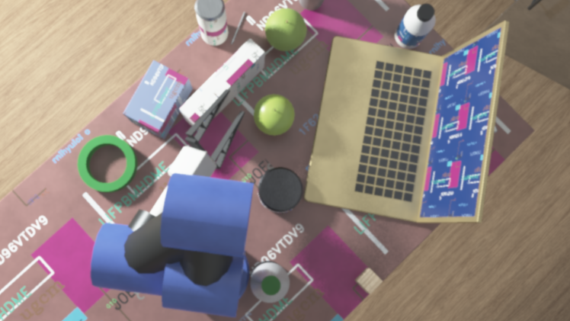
**Question:** Does the gap between the lens and the cube near <368, 280> exceed 2000 mm?
**Answer:** no

**Question:** I want the one farther from the camera, the can near <212, 18> or the bottle near <269, 281>.
**Answer:** the can

**Question:** Between the spot at <132, 151> and the spot at <493, 244>, which is nearer the lens?
**Answer:** the spot at <132, 151>

**Question:** Between the spot at <160, 165> and the can near <212, 18>, how far is it in millimetres?
**Answer:** approx. 296 mm

